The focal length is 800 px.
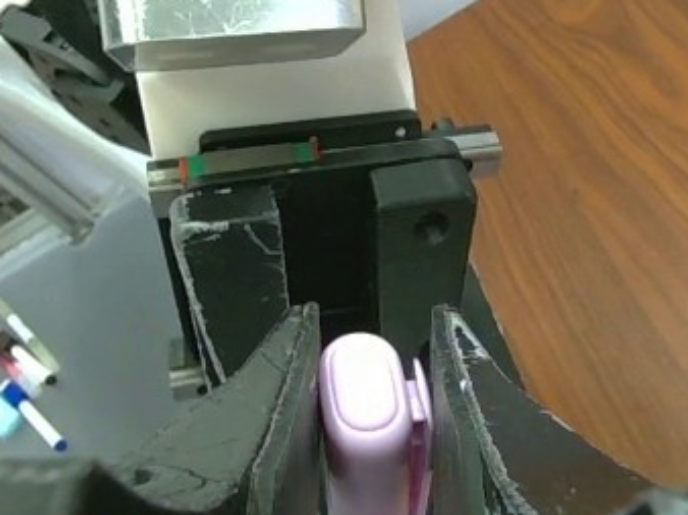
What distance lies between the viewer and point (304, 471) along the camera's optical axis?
113 millimetres

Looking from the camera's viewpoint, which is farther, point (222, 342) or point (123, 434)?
point (123, 434)

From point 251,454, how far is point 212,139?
0.10 m

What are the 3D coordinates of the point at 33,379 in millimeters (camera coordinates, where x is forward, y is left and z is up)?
(676, 256, -101)

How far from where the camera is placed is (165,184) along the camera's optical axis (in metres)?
0.17

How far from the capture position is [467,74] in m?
0.63

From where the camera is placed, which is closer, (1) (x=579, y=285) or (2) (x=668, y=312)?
(2) (x=668, y=312)

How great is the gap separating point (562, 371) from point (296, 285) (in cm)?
30.2

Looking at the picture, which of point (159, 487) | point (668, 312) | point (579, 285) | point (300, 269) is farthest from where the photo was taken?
point (579, 285)

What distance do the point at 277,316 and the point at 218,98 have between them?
4.8cm

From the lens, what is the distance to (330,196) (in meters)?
0.17

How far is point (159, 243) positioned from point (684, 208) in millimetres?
436

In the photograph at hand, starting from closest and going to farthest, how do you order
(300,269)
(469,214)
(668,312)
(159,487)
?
(159,487) → (469,214) → (300,269) → (668,312)

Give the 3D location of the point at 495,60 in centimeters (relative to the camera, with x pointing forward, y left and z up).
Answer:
(62.6, -12.0, 15.7)

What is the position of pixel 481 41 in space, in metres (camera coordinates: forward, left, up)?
(0.646, -0.113, 0.177)

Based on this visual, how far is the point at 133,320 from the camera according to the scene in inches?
26.30

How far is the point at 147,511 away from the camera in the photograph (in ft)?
0.15

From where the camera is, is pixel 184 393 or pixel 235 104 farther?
pixel 184 393

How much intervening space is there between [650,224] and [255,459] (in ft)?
1.44

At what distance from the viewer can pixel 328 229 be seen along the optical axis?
18.0 centimetres

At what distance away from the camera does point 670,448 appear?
39.9 centimetres

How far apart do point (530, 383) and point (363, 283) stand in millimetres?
297

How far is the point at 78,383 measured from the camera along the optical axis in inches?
25.95
